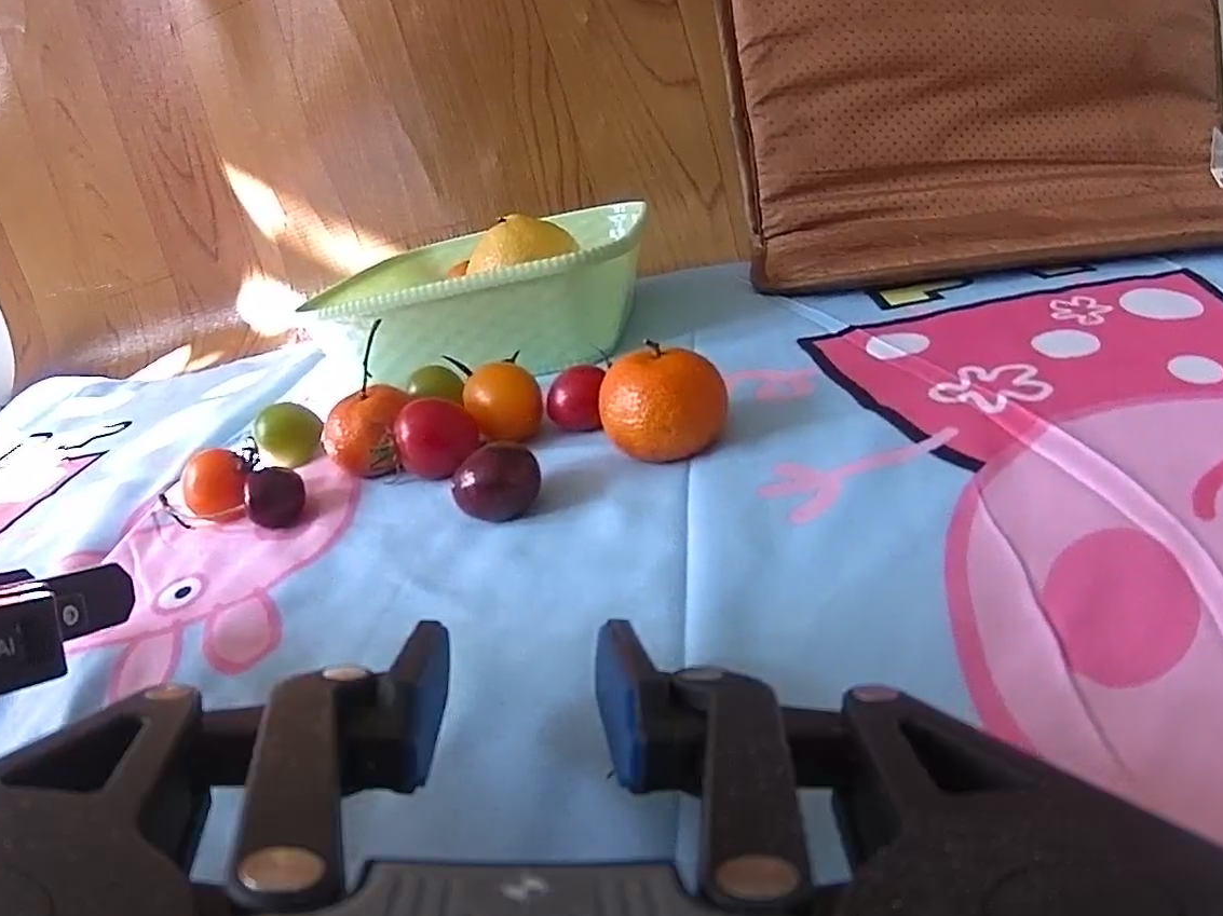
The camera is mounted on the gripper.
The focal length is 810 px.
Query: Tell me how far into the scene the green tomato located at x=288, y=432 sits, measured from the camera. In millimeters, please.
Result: 341 millimeters
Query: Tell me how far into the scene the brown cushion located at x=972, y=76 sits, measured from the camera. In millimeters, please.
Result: 418 millimeters
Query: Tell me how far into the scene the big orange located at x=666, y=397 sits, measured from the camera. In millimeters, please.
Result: 250 millimeters
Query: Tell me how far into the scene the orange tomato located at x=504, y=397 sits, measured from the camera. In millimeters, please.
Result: 300 millimeters
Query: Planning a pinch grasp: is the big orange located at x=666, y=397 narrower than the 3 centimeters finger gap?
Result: no
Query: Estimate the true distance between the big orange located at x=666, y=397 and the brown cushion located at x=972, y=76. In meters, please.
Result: 0.373 meters
